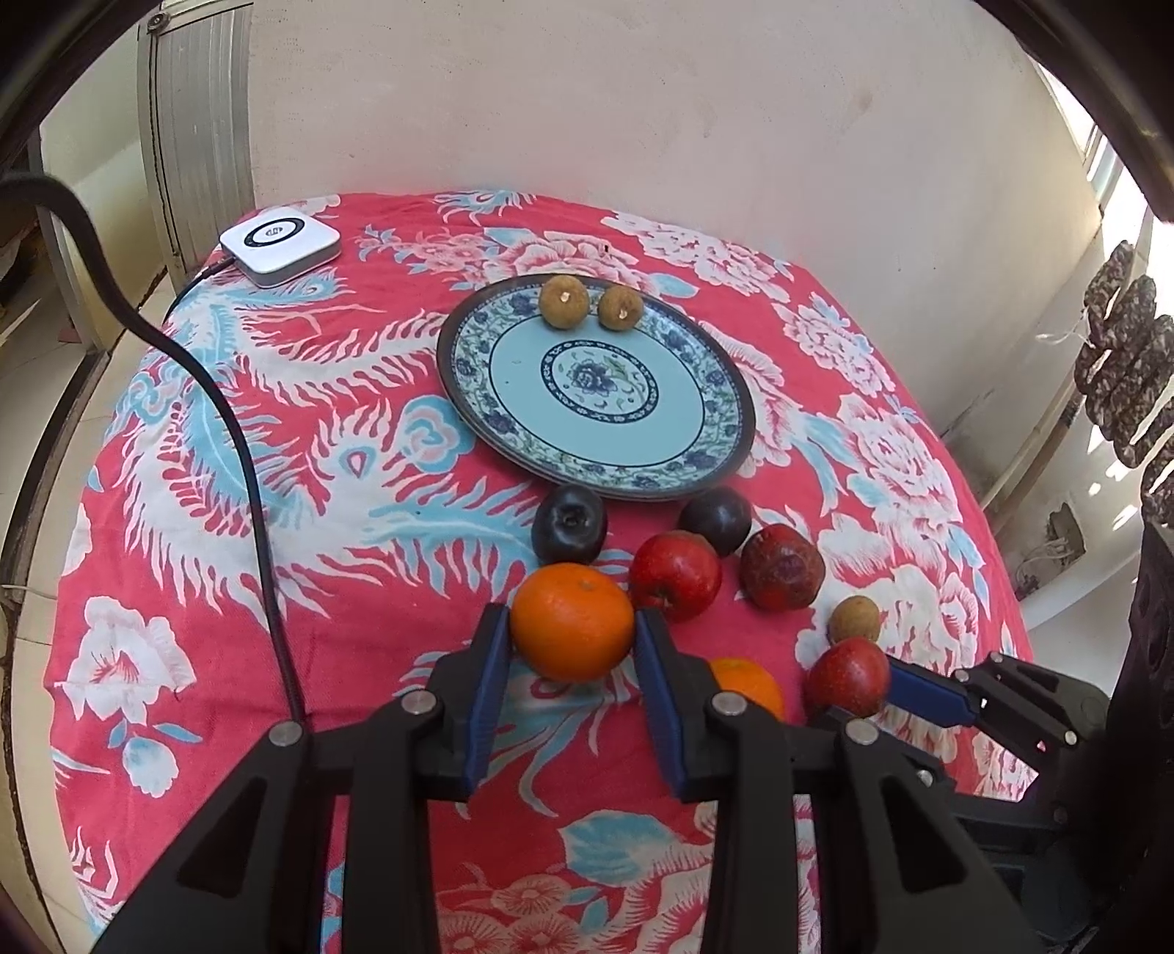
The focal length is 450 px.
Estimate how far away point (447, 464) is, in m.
0.162
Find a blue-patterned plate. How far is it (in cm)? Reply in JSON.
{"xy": [646, 412], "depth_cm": 19.9}
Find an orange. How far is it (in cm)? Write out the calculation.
Position in the image: (572, 621)
Edge pixels: (510, 622), (634, 622)
Span in pixels = 634 - 510 = 124 px
Physical span: about 3.2 cm
Distance from the camera = focal length * physical span / span in pixels = 450 * 3.2 / 124 = 11.6 cm
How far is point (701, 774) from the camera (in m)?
0.065
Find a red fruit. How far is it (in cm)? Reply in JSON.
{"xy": [674, 574], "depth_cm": 13.2}
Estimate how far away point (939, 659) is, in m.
0.169
